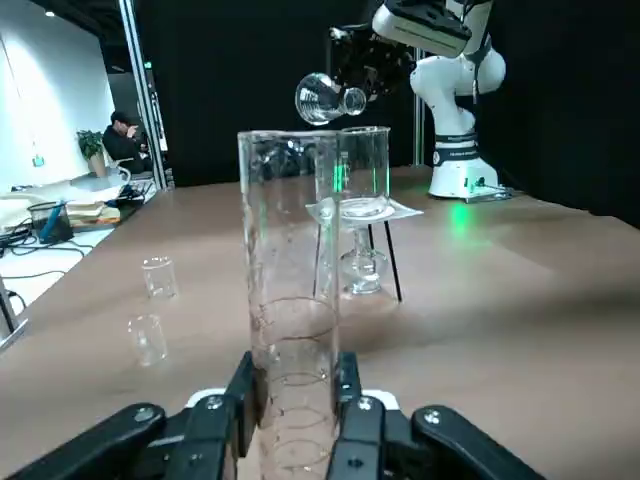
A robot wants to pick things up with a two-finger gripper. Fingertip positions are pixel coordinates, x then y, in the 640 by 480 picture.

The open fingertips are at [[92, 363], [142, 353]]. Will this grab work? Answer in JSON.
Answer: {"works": false, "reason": "finger_hits_object"}

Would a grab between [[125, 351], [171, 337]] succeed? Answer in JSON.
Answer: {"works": true}

